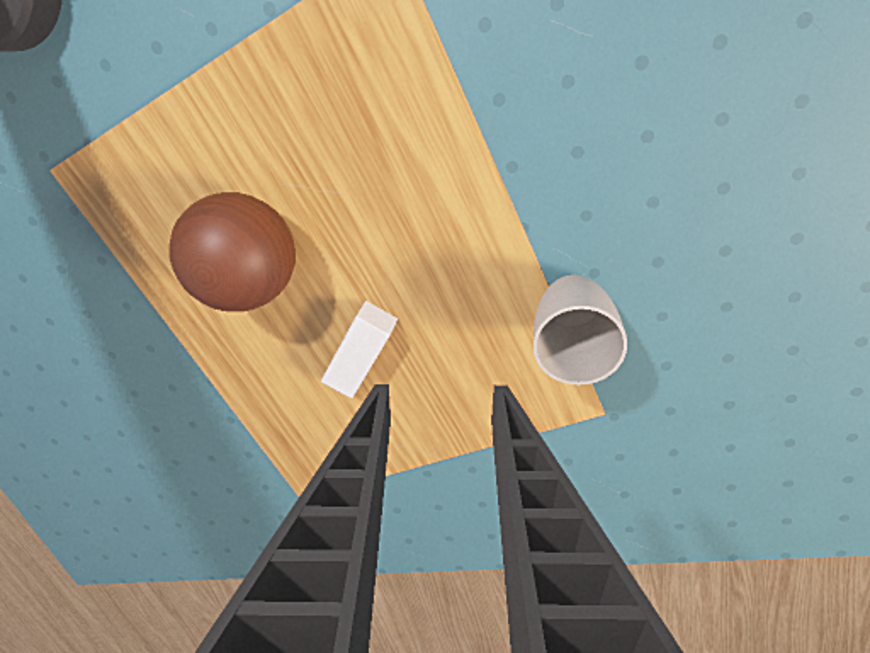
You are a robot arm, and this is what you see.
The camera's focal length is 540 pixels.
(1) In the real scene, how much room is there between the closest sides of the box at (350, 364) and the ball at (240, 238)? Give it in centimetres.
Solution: 4
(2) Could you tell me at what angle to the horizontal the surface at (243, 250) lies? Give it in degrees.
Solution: 43
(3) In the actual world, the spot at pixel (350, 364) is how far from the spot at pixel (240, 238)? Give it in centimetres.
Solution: 11
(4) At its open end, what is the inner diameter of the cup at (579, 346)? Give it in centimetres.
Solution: 4
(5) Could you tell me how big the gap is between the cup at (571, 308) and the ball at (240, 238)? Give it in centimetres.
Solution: 14
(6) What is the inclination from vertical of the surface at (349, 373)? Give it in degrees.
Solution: 90
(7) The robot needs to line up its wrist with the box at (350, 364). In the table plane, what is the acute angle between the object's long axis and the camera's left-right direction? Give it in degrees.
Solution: 61
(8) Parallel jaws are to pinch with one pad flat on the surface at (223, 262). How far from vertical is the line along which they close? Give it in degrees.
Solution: 23
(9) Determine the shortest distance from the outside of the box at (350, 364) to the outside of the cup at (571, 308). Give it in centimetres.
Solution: 9
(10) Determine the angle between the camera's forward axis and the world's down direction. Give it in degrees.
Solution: 30
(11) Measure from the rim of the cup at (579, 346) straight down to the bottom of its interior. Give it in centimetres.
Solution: 5
